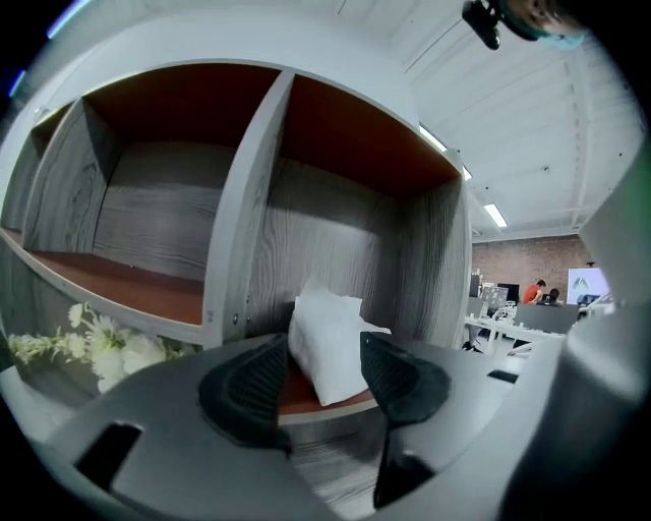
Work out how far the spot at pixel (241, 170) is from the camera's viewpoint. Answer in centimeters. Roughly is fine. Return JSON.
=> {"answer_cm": 7}
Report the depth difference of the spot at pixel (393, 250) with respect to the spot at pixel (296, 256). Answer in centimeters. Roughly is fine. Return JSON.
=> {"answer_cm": 6}
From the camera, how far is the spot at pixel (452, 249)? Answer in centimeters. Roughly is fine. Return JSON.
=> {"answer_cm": 18}
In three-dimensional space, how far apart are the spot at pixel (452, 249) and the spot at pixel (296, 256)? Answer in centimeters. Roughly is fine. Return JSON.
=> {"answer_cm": 22}
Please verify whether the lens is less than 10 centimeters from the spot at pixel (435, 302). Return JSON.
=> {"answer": false}
